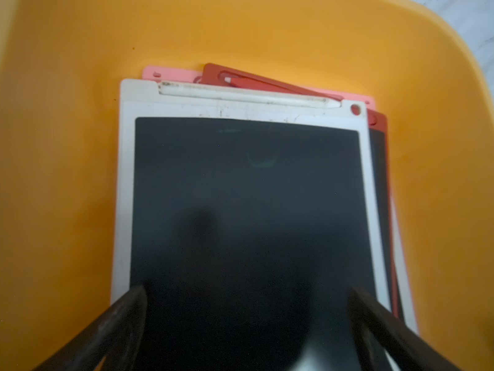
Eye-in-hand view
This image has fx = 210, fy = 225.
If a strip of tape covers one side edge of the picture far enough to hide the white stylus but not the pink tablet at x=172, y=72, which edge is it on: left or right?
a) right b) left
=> a) right
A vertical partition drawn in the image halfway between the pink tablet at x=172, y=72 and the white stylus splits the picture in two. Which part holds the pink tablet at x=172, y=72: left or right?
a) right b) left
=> b) left
